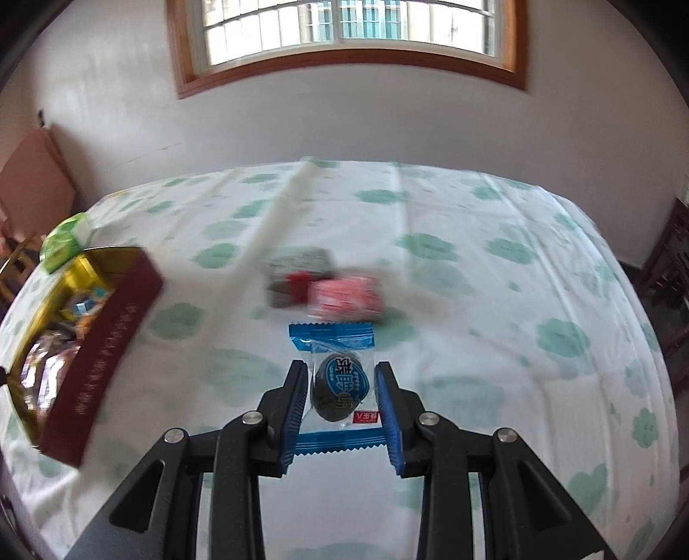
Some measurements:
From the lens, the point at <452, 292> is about 21.9 cm away.
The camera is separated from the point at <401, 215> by 30.3 cm.
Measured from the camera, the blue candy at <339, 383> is 10.2 cm away.
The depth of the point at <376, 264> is 24.6 cm.
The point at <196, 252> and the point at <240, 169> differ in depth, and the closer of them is the point at <196, 252>.
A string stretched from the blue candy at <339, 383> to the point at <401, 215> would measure 25.3 cm.
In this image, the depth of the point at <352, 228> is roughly 28.8 cm.
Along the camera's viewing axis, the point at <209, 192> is 39.4 cm out.
